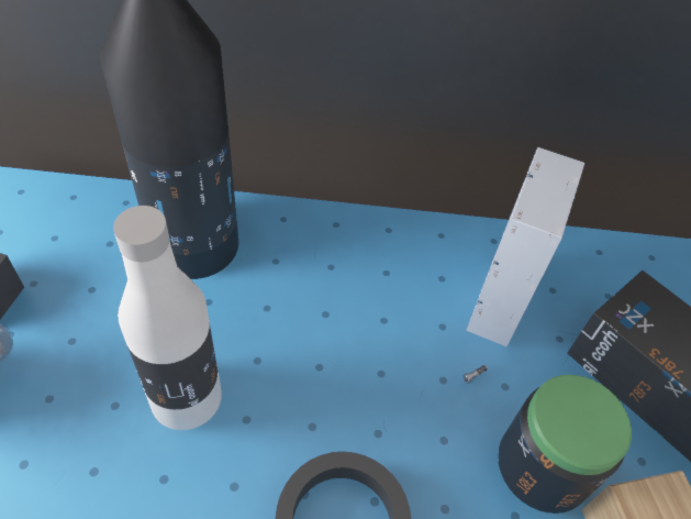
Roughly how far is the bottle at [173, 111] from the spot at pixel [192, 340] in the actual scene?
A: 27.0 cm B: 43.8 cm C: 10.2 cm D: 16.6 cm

D

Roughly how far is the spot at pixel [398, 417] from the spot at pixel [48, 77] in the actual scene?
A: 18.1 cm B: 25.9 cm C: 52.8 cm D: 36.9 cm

C

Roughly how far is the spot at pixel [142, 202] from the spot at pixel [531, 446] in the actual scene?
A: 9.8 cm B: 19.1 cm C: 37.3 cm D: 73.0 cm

C

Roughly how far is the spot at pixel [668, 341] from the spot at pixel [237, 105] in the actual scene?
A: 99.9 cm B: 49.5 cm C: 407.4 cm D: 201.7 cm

B

